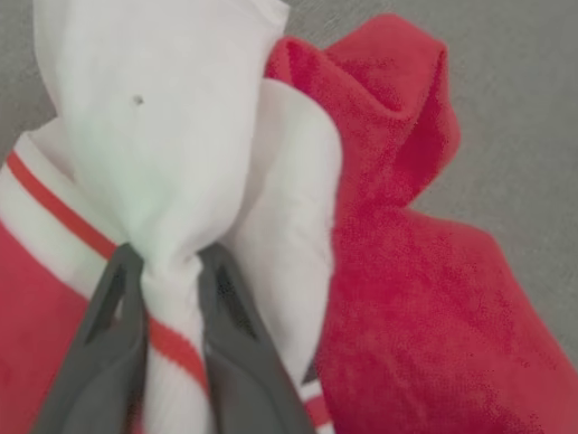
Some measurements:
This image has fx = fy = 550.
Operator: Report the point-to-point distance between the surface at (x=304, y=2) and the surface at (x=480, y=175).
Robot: approximately 12.4 cm
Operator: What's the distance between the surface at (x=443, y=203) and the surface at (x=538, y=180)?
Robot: approximately 5.7 cm
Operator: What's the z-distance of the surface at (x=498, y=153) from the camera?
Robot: approximately 28.0 cm
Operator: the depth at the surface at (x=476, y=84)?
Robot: approximately 30.2 cm
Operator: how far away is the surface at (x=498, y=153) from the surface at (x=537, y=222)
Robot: approximately 3.7 cm
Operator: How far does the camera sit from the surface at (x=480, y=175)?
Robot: approximately 26.9 cm
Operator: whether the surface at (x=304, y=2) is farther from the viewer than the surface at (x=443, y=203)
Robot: yes
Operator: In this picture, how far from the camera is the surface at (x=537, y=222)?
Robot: approximately 26.5 cm
